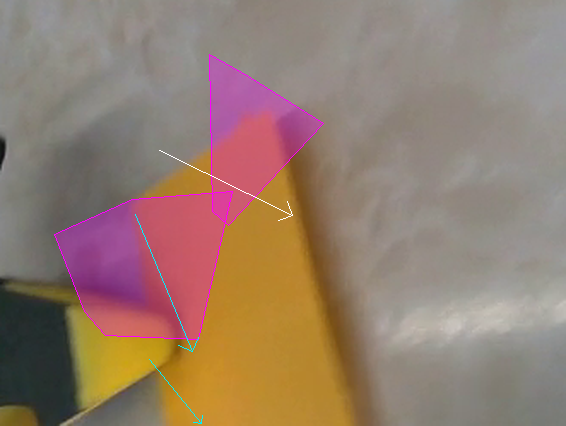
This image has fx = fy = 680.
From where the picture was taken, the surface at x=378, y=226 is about 197 mm away.
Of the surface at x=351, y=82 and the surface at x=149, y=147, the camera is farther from the surface at x=149, y=147.
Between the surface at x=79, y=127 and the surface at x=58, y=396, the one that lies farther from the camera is the surface at x=79, y=127.
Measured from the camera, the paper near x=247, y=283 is 226 mm away.
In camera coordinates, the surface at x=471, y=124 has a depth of 176 mm.
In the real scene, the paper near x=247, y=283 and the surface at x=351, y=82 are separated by 74 mm, point to point.
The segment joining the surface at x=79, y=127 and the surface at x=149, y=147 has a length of 58 mm.
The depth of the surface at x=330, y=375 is 199 mm.
